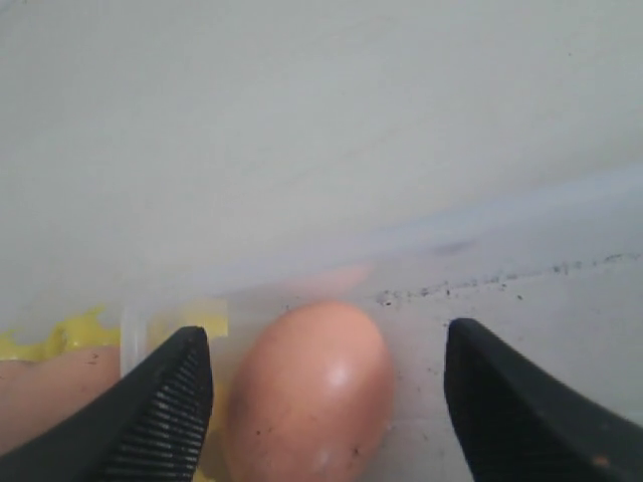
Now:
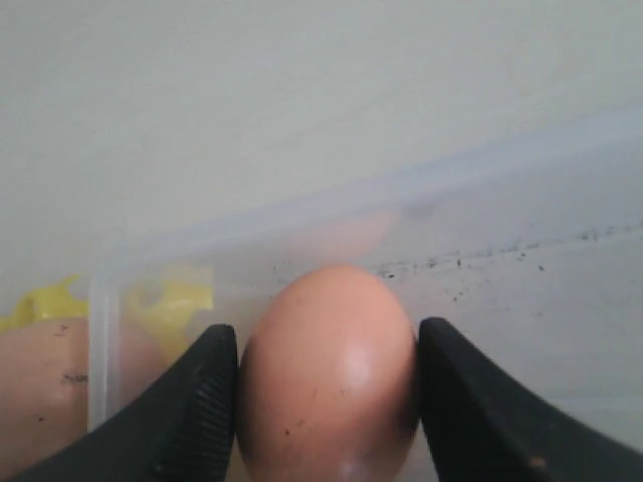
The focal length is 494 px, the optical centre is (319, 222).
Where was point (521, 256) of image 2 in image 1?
[502, 286]
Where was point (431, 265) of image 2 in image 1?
[424, 294]
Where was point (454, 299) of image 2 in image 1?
[444, 325]
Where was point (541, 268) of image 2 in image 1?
[519, 297]
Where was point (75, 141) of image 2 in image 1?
[97, 178]
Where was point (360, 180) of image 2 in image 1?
[358, 215]
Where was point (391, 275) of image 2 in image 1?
[388, 303]
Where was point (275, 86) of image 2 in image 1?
[281, 130]
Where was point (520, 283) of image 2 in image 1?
[502, 310]
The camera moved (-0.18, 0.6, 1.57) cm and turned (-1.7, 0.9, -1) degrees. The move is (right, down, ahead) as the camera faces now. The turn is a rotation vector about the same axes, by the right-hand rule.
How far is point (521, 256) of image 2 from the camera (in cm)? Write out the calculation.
Match in image 1: (502, 286)
Lens distortion: small
Corrected for the turn = (502, 286) rotated by (1.7, -0.9, 1) degrees = (492, 274)
Disparity in x = 492 − 521 = -29 px
Pixels from centre = 492 − 319 = 173 px
Depth = (focal length × move right − pixels from centre × move ahead) ÷ disparity = (494 × (-0.18) − 173 × 1.57) ÷ (-29) = (-88.92 − 271.61) ÷ (-29) = -360.53 ÷ (-29) = 12.4 cm
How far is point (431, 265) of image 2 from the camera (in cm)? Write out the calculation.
Match in image 1: (424, 294)
Lens distortion: small
Corrected for the turn = (424, 294) rotated by (1.7, -0.9, 1) degrees = (414, 281)
Disparity in x = 414 − 431 = -17 px
Pixels from centre = 414 − 319 = 95 px
Depth = (focal length × move right − pixels from centre × move ahead) ÷ disparity = (494 × (-0.18) − 95 × 1.57) ÷ (-17) = (-88.92 − 149.15) ÷ (-17) = -238.07 ÷ (-17) = 14.0 cm
